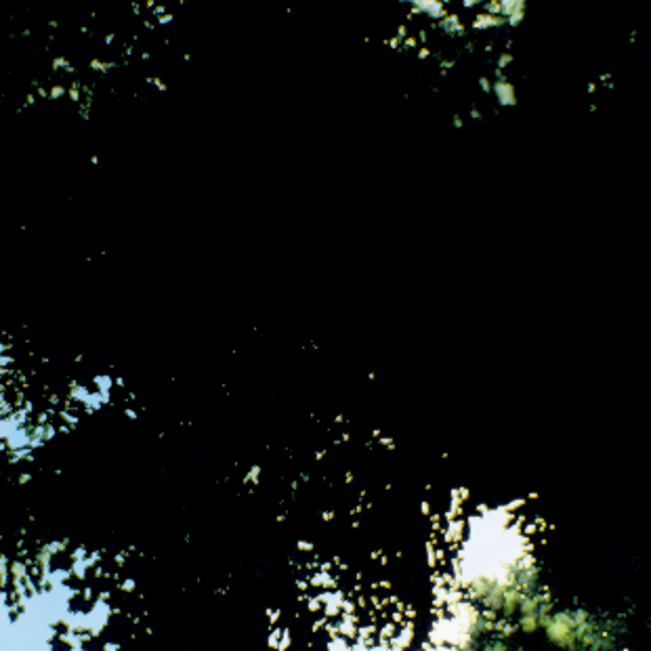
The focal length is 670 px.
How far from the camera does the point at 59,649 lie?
1436 cm

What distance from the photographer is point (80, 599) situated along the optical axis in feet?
34.5

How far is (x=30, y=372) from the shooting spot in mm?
15320

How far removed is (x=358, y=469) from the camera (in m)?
11.1

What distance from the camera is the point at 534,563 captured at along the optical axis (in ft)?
269

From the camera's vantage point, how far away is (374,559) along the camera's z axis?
1349cm
